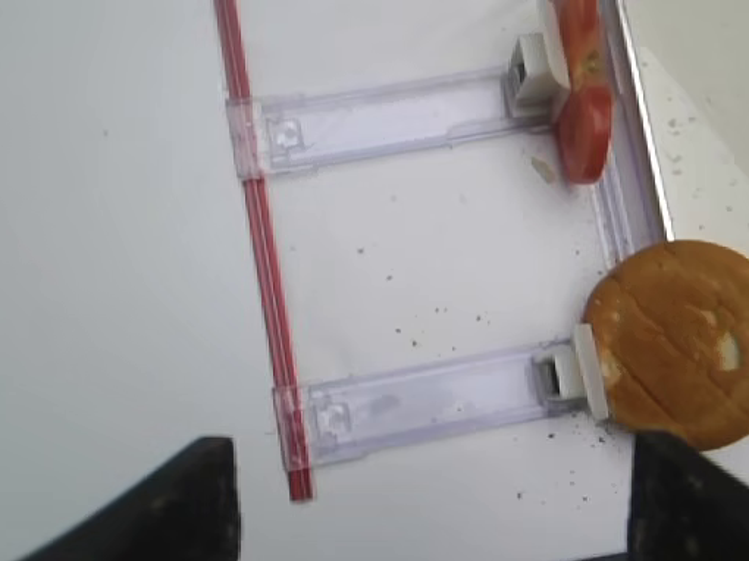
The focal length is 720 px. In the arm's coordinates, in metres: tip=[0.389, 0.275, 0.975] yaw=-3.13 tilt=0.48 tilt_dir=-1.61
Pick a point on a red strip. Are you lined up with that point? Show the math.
Red strip: at (300, 458)
Going straight down, the gripper lands at: (416, 426)
Error right in the picture ~ -0.054 m
Error up in the picture ~ -0.014 m
Picture right, in the arm's axes = (cos(yaw), sin(yaw)) = (cos(-3.13), sin(-3.13)) = (-1.000, -0.012)
Picture up, in the arm's axes = (-sin(yaw), cos(yaw)) = (0.012, -1.000)
Move = error right * picture right + error up * picture up = -0.054 * (-1.000, -0.012) + (-0.014) * (0.012, -1.000) = (0.054, 0.015) m
Target = tip + move = (0.389, 0.275) + (0.054, 0.015) = (0.443, 0.290) m
Length of the move = sqrt(0.054**2 + 0.015**2) = 0.056 m
Lined up (within 0.02 m)? 0.056 >= 0.02, so no
